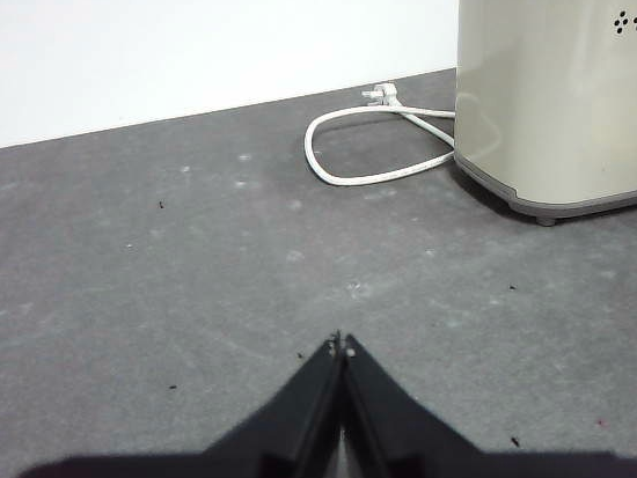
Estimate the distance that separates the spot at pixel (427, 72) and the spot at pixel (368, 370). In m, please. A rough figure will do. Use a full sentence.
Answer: The spot at pixel (427, 72) and the spot at pixel (368, 370) are 0.79 metres apart.
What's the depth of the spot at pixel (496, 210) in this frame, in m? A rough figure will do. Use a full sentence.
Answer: From the lens, the spot at pixel (496, 210) is about 0.43 metres away.
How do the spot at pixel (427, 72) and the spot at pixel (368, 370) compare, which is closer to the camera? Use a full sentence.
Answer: Between the spot at pixel (368, 370) and the spot at pixel (427, 72), the nearer to the camera turns out to be the spot at pixel (368, 370).
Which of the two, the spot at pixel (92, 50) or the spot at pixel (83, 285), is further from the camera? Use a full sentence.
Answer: Of the spot at pixel (92, 50) and the spot at pixel (83, 285), the one farther from the camera is the spot at pixel (92, 50).
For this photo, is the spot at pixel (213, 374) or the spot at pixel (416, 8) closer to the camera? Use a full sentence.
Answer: Of the spot at pixel (213, 374) and the spot at pixel (416, 8), the one in front from the camera's view is the spot at pixel (213, 374).
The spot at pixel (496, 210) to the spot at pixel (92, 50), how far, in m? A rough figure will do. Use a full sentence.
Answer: A string stretched from the spot at pixel (496, 210) to the spot at pixel (92, 50) would measure 0.54 metres.
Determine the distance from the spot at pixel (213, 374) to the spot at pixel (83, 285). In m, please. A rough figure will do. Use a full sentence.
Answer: The spot at pixel (83, 285) lies at a distance from the spot at pixel (213, 374) of about 0.15 metres.
